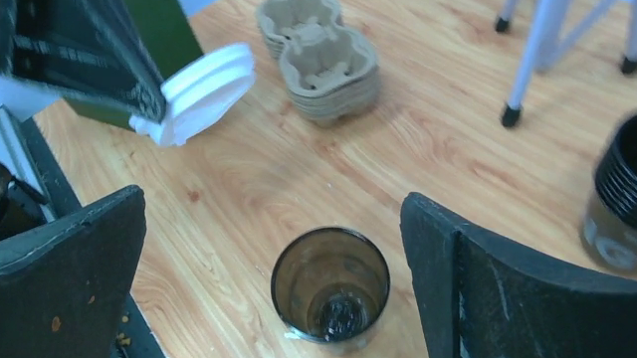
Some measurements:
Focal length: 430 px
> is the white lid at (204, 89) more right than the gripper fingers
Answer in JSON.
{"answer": false}
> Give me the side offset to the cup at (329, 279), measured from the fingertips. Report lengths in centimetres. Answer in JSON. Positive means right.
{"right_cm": 4.3}
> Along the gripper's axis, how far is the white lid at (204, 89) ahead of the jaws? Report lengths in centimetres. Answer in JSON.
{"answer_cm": 9.6}
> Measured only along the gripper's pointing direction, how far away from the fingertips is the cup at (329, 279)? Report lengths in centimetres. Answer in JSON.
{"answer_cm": 7.6}
